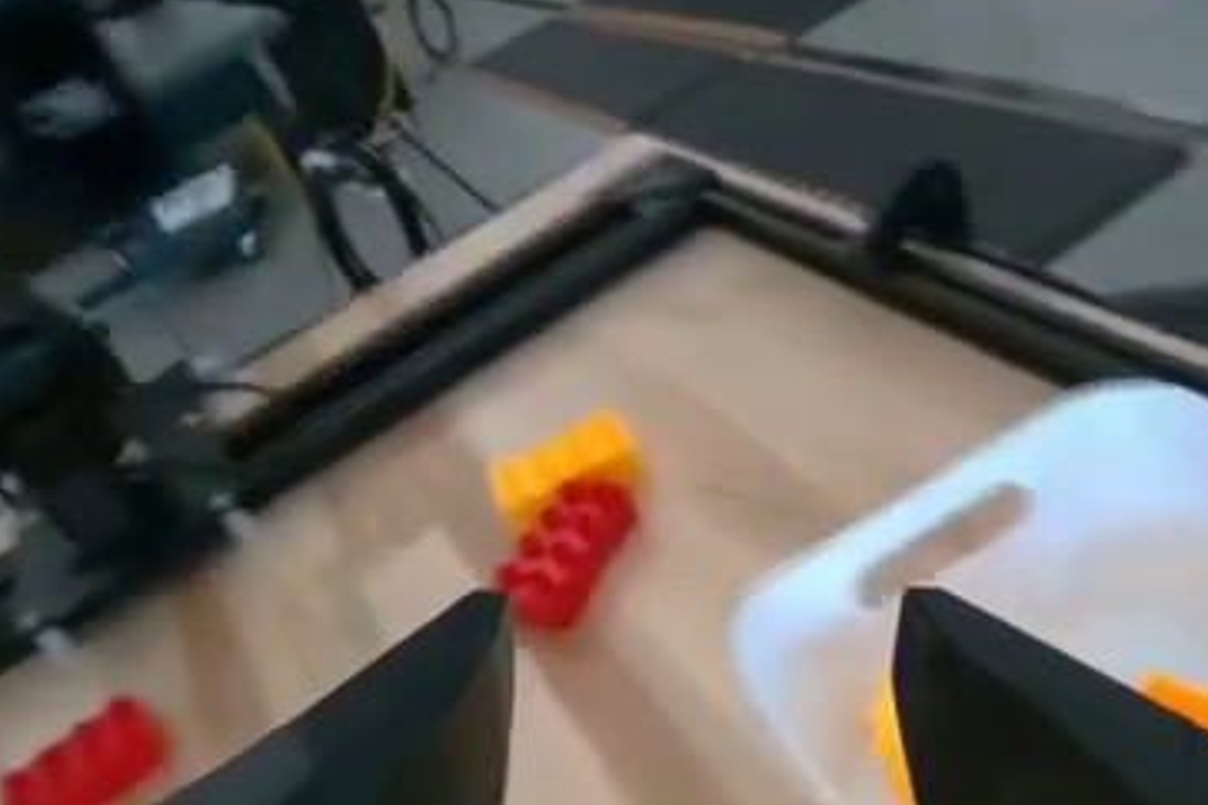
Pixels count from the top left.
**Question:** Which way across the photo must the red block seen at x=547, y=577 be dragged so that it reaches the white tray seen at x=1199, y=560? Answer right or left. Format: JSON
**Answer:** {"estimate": "right"}

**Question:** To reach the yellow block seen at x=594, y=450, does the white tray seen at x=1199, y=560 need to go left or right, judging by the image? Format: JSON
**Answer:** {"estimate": "left"}

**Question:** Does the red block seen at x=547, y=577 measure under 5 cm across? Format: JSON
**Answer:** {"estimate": true}

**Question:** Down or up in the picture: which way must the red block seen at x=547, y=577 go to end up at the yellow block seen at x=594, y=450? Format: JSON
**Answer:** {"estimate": "up"}

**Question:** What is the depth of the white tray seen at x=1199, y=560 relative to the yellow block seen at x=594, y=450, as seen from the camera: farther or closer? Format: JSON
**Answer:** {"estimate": "closer"}

